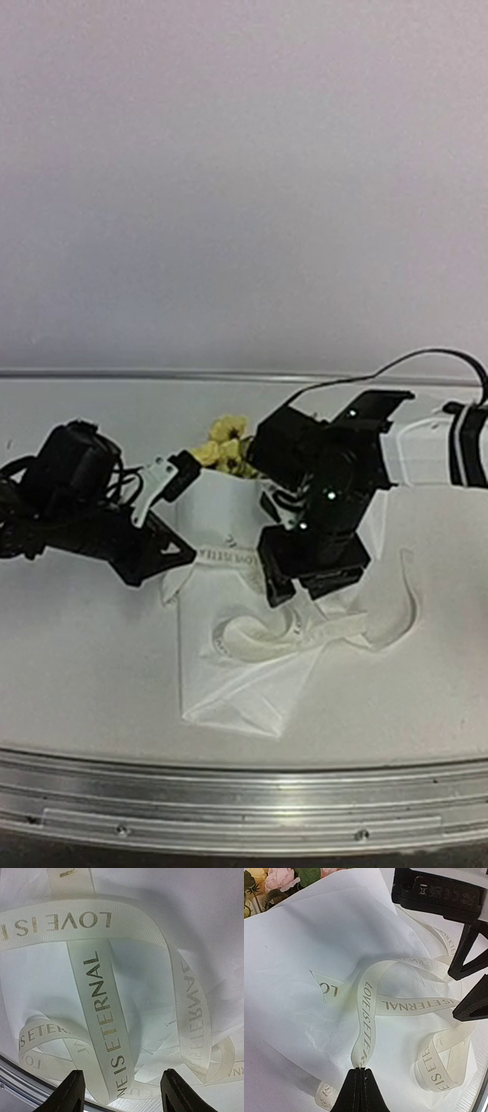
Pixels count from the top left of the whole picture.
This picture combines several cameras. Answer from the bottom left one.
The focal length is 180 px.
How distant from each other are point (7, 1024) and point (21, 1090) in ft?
0.474

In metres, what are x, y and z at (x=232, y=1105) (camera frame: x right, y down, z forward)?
(0.168, 0.176, 0.191)

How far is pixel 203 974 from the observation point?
136mm

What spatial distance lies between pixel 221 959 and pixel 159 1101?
0.642ft

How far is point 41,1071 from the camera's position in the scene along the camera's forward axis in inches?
5.61

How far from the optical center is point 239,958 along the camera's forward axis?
125 mm

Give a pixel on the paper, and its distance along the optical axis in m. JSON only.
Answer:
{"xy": [217, 918], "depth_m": 0.117}

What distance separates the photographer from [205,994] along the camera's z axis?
0.141 m

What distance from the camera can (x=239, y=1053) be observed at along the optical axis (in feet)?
0.516

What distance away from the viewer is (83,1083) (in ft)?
0.316

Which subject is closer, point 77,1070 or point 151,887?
point 77,1070

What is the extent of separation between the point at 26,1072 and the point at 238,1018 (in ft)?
1.006

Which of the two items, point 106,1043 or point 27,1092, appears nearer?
point 106,1043

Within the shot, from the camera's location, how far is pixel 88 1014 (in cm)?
10.6

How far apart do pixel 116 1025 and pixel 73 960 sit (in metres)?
0.049

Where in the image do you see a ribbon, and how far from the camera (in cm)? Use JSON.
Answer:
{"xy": [98, 1000], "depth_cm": 10.8}

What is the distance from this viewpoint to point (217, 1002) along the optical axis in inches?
5.59

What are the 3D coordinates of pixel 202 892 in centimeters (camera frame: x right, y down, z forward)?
(6.3, -7.6, 11.2)
